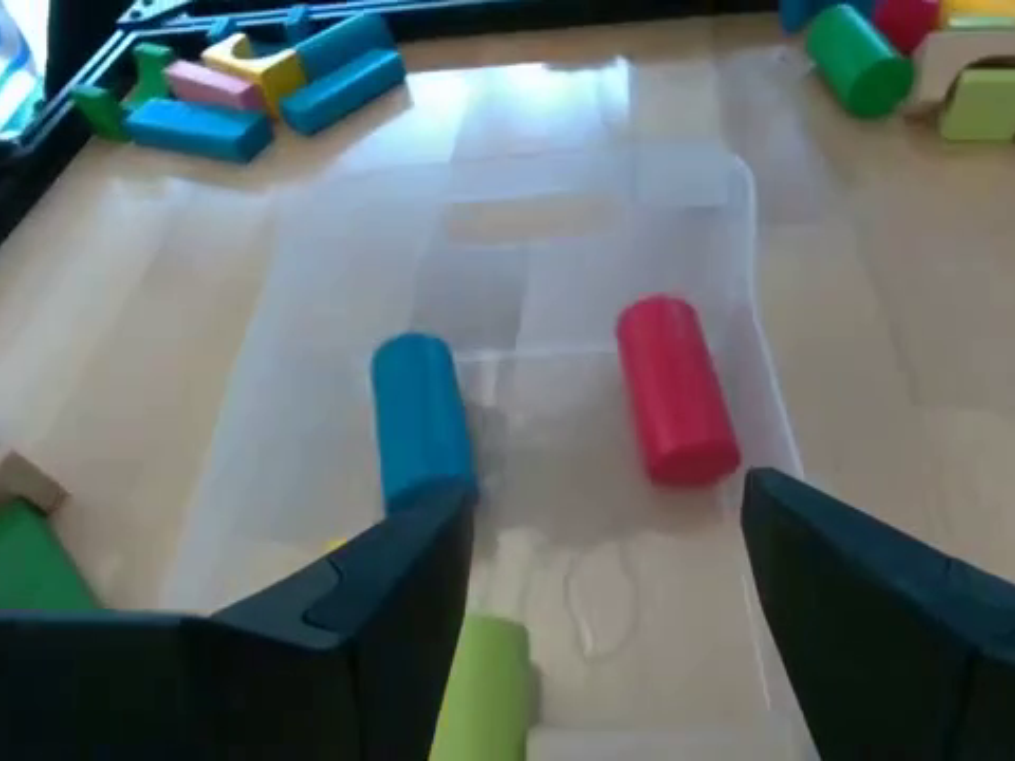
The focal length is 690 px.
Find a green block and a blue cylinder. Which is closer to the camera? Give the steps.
Green block: pixel (992, 96), depth ≈ 30.2 cm
Blue cylinder: pixel (419, 404), depth ≈ 22.0 cm
Comparison: 22.0 < 30.2
Answer: blue cylinder
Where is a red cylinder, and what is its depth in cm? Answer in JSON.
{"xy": [681, 423], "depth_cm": 20.4}
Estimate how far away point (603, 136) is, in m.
0.358
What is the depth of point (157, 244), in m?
0.348
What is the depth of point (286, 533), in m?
0.234
